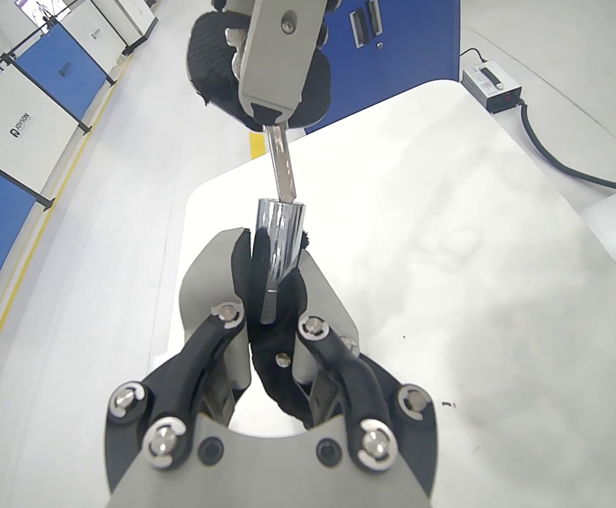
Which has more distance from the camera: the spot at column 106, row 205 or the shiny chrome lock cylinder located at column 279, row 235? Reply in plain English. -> I'd go with the spot at column 106, row 205.
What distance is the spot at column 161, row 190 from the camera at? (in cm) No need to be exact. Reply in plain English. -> The camera is 189 cm from the spot at column 161, row 190.
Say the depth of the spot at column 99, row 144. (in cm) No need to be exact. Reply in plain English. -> The spot at column 99, row 144 sits about 294 cm away.
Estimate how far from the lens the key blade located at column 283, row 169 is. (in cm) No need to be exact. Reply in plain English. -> That's 11 cm.
